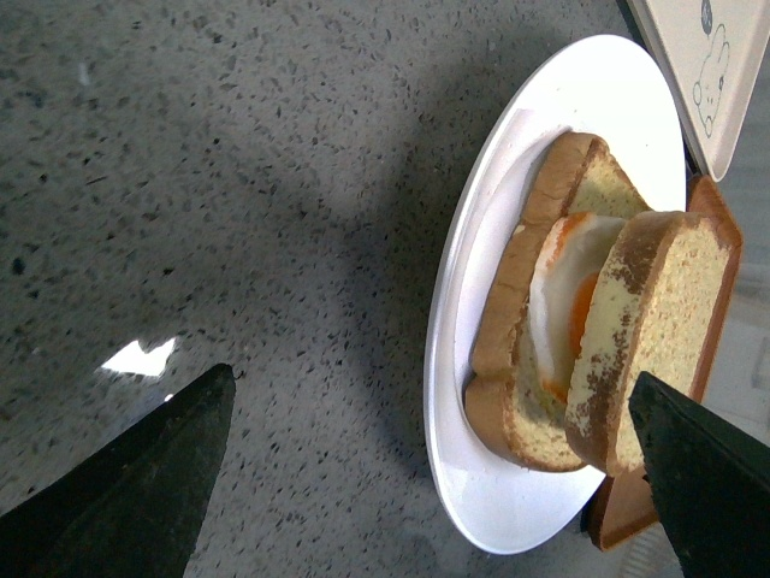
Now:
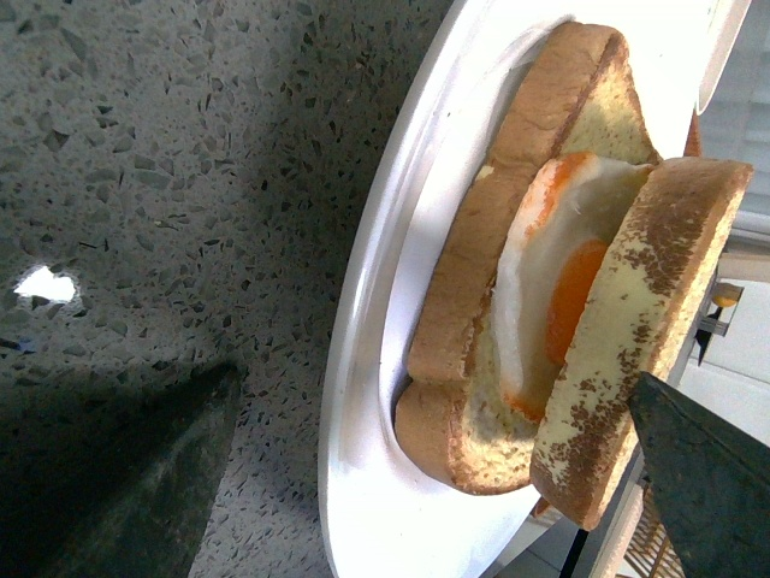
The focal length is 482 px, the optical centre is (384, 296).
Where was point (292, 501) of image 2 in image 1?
[395, 455]
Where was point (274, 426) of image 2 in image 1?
[386, 392]
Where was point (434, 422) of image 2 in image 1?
[492, 398]
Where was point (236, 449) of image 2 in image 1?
[364, 402]
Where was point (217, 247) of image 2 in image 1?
[362, 270]
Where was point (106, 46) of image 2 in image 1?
[324, 172]
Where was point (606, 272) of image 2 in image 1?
[601, 284]
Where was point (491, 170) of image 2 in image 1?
[523, 227]
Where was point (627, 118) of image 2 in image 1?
[620, 188]
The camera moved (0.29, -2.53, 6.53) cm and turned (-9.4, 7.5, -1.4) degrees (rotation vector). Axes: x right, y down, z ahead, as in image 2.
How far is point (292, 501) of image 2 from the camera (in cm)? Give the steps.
Match in image 1: (395, 455)
Lens distortion: small
Corrected for the turn = (395, 455) rotated by (9.4, -7.5, 1.4) degrees = (330, 371)
Disparity in y = 371 − 501 = -130 px
Pixels from centre = 371 − 296 = 75 px
Depth = (focal length × move down − pixels from centre × move ahead) / disparity = (482 × (-2.53) − 75 × 6.53) / (-130) = (-1219.46 − 489.75) / (-130) = -1709.21 / (-130) = 13.1 cm
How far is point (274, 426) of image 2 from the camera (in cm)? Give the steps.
Match in image 1: (386, 392)
Lens distortion: small
Corrected for the turn = (386, 392) rotated by (9.4, -7.5, 1.4) degrees = (322, 311)
Disparity in y = 311 − 426 = -115 px
Pixels from centre = 311 − 296 = 15 px
Depth = (focal length × move down − pixels from centre × move ahead) / disparity = (482 × (-2.53) − 15 × 6.53) / (-115) = (-1219.46 − 97.95) / (-115) = -1317.41 / (-115) = 11.5 cm
